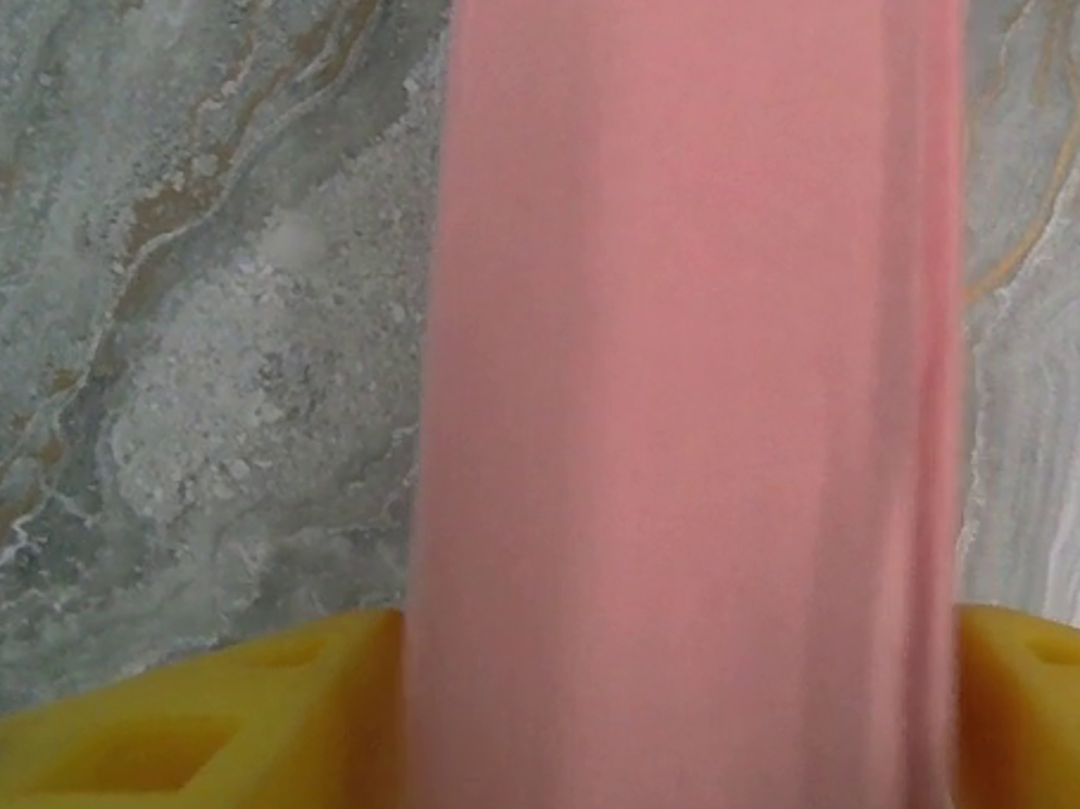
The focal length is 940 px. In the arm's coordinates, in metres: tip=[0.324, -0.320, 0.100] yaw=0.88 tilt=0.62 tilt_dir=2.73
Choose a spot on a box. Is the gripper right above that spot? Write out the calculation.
Box: at (695, 312)
Going straight down, the gripper lands at: (671, 664)
Gap right in the picture ≈ 0.007 m
Gap up in the picture ≈ 0.031 m
Picture right, in the arm's axes = (cos(yaw), sin(yaw)) = (cos(0.88), sin(0.88)) = (0.637, 0.771)
Picture up, in the arm's axes = (-sin(yaw), cos(yaw)) = (-0.771, 0.637)
Move = gap right × picture right + gap up × picture up = 0.007 × (0.637, 0.771) + 0.031 × (-0.771, 0.637) = (-0.019, 0.025) m
Target = tip + move = (0.324, -0.320) + (-0.019, 0.025) = (0.305, -0.295) m
Length of the move = √((-0.019)² + 0.025²) = 0.031 m
Lined up (within 0.02 m)? 0.031 ≥ 0.02, so no
